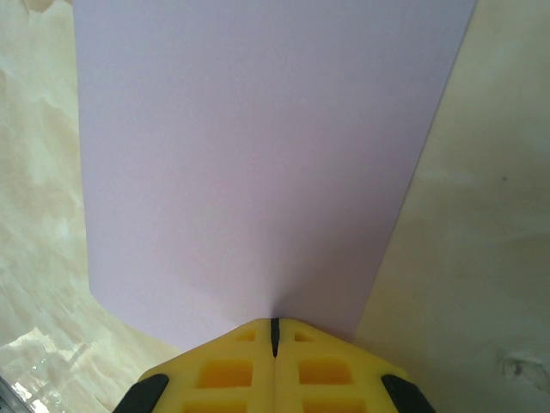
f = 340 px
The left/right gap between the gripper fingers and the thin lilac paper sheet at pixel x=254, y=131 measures 0.2 inches to the left.
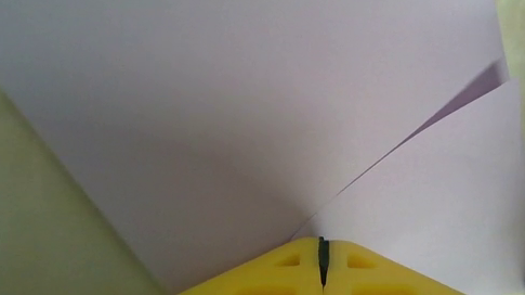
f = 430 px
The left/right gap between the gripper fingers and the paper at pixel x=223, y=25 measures 0.7 inches to the left.
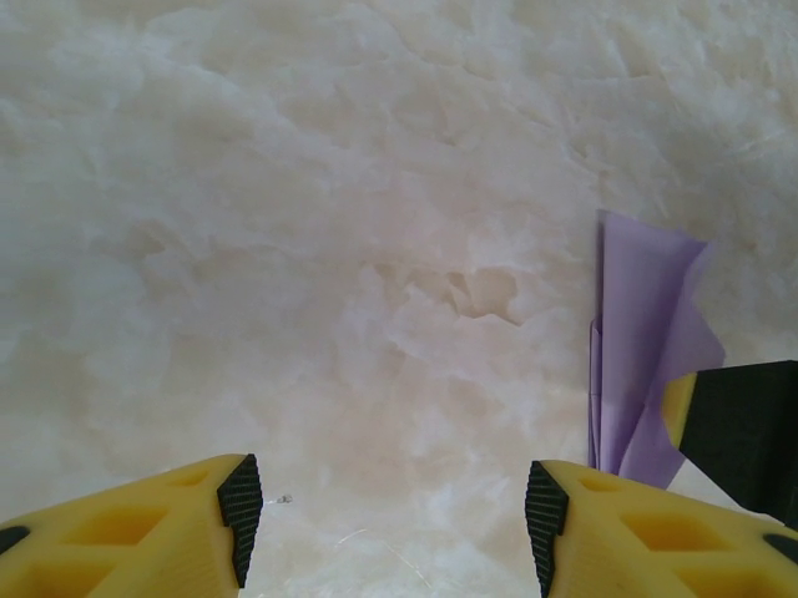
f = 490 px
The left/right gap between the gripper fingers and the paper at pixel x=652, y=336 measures 5.8 inches to the right.
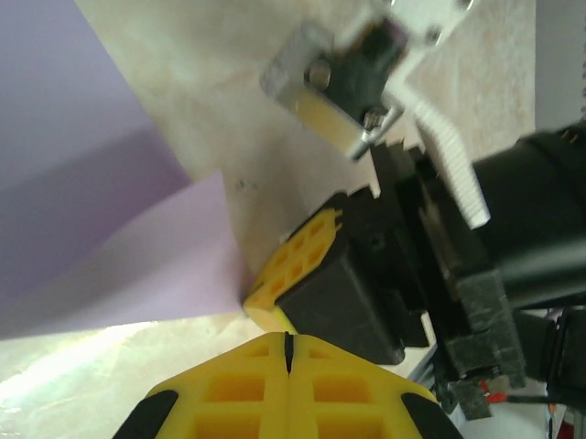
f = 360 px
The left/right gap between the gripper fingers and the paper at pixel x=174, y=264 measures 1.9 inches to the left.
